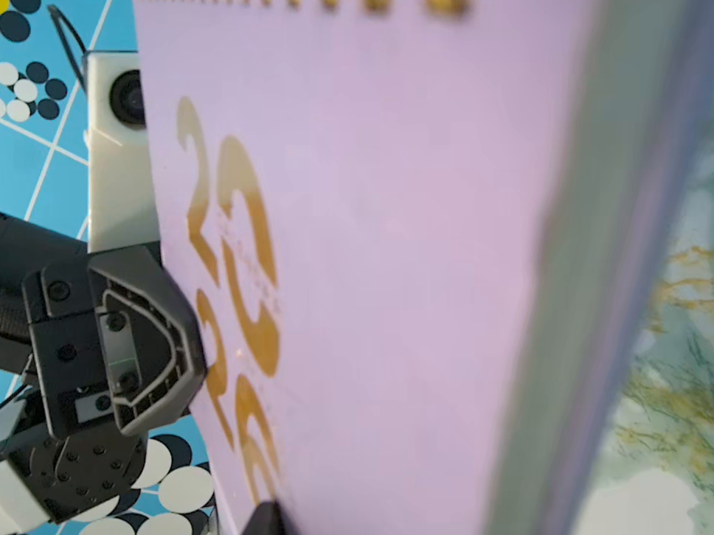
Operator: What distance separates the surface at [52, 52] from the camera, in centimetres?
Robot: Its depth is about 51 centimetres.
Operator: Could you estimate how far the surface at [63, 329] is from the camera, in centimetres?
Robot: About 20 centimetres.
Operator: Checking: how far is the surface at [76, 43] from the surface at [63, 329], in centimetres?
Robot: It comes to 44 centimetres.
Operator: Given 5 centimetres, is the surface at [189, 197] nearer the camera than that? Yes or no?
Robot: no
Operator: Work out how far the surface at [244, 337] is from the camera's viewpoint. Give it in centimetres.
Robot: About 10 centimetres from the camera.
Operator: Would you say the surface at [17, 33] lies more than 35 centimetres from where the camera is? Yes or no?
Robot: yes
